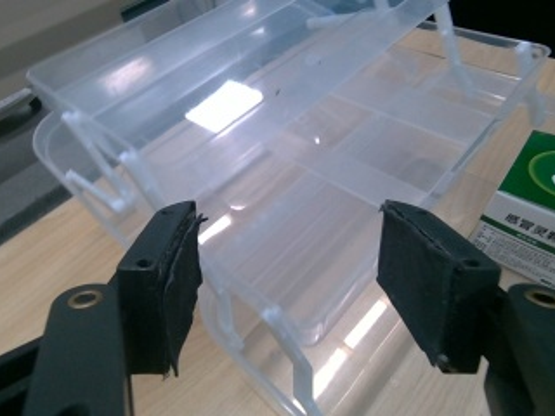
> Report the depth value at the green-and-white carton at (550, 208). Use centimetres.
Somewhere near 27.3 centimetres.
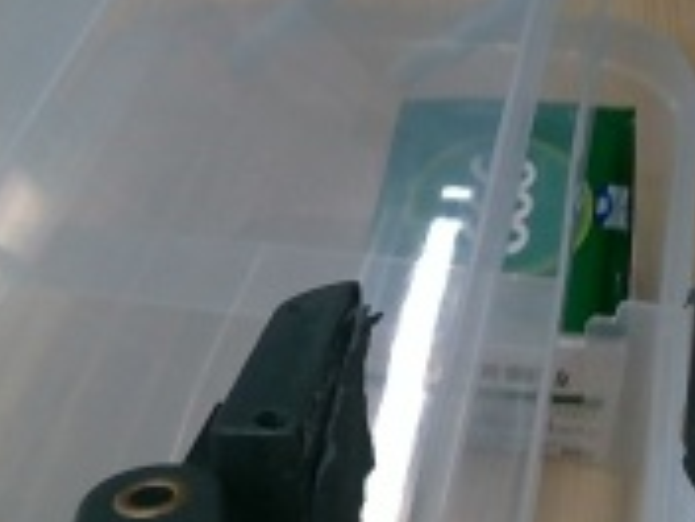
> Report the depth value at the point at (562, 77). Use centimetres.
Somewhere near 26.8 centimetres.
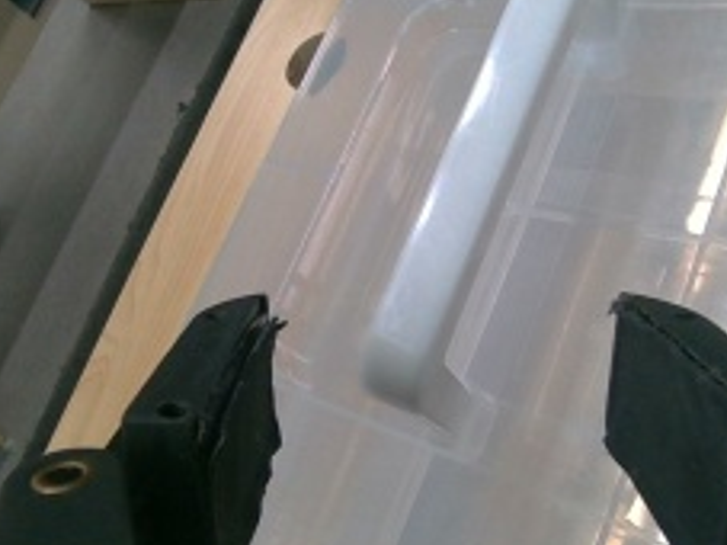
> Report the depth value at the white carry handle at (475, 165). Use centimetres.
Somewhere near 13.3 centimetres.
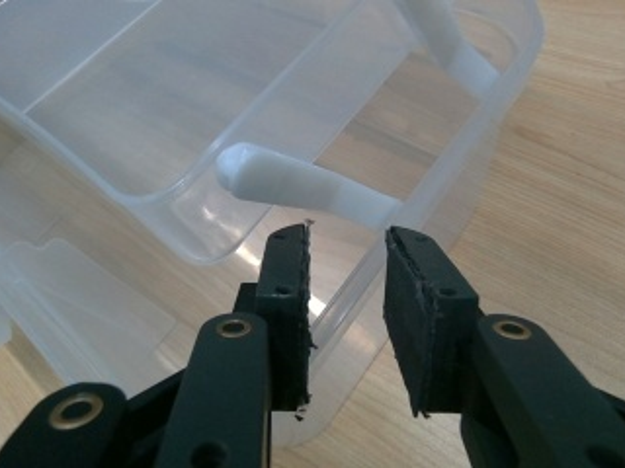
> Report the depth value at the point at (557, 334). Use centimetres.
Somewhere near 18.6 centimetres.
